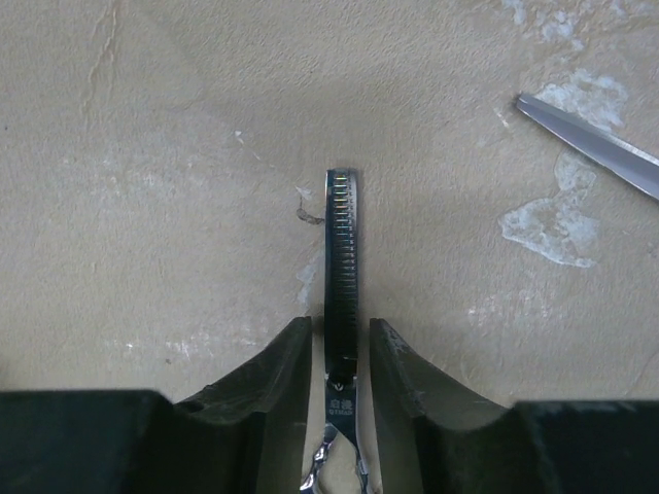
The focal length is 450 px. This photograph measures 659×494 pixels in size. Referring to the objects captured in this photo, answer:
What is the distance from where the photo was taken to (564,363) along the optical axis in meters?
0.149

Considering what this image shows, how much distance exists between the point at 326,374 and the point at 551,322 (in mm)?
78

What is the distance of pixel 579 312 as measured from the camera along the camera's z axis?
0.475ft

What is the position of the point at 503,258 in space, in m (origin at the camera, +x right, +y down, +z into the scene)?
(0.057, 0.004, 0.144)

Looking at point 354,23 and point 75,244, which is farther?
point 75,244

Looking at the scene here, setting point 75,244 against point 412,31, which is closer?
point 412,31

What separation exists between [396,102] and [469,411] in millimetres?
97

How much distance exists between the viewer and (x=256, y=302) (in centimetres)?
15.6

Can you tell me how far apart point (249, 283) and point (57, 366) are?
8.4cm

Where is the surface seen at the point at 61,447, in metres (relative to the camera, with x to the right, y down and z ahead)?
(-0.019, 0.014, 0.031)

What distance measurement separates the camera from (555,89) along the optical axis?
5.17 inches

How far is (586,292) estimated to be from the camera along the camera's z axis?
143 mm

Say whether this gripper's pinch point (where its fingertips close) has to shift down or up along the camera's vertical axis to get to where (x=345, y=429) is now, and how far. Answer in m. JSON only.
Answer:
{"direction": "down", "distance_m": 0.036}

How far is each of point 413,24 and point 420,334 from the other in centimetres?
9.9

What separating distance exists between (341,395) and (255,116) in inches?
3.82

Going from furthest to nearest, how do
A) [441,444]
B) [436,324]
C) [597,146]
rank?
[436,324] > [597,146] > [441,444]

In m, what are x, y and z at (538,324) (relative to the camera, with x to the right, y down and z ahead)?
(0.070, 0.026, 0.147)

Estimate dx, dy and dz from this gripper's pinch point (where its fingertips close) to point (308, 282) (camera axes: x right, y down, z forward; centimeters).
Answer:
(-1.1, -1.6, 0.5)

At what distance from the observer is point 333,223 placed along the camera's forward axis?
14.5 cm

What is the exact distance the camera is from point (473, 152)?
13.8 centimetres

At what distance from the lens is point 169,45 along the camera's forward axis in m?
0.141

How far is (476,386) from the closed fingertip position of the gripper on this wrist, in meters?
0.053

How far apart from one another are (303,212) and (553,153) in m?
0.081

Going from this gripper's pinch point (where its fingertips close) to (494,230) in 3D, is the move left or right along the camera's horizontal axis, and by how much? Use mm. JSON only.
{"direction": "right", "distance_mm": 50}

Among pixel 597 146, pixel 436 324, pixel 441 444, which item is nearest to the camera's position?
pixel 441 444

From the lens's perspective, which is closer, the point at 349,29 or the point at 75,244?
the point at 349,29

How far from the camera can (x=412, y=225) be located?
0.475 feet
